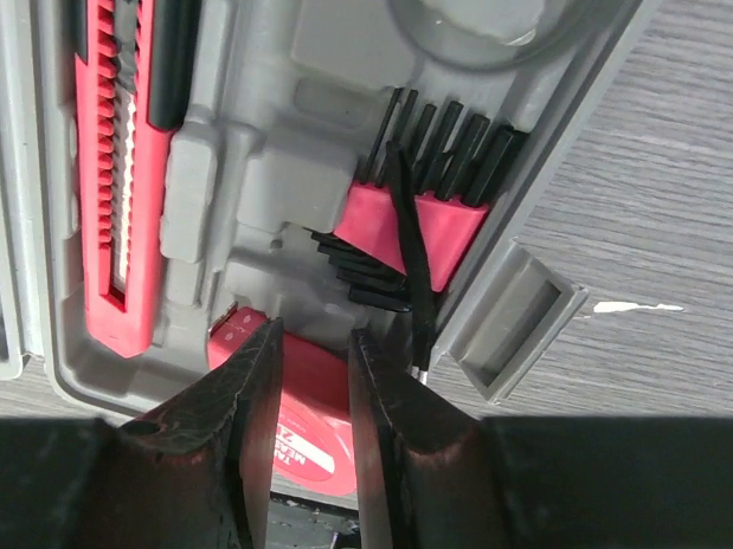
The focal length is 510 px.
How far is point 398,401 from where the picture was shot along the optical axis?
8.8 cm

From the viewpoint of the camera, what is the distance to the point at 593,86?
0.122m

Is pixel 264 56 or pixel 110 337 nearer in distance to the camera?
pixel 264 56

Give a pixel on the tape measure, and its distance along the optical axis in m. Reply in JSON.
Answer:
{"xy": [307, 394], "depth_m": 0.145}

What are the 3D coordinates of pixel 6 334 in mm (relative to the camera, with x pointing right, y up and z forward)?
(-127, -21, 170)

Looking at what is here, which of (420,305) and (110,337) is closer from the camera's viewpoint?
(420,305)

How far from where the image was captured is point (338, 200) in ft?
0.431

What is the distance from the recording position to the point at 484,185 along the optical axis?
12.9 cm

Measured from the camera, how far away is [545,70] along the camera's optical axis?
4.71 inches

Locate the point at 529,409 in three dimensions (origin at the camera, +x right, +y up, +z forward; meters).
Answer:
(0.061, -0.051, 0.196)

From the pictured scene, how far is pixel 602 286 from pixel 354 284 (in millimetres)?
77

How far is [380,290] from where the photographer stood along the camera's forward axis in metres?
0.149

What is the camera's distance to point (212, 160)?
4.98 inches

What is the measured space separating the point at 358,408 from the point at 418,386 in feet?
0.061

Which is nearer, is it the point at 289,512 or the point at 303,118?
the point at 303,118

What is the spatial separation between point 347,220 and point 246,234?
0.032 metres

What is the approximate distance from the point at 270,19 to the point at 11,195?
0.090 metres

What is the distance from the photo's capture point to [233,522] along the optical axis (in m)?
0.071
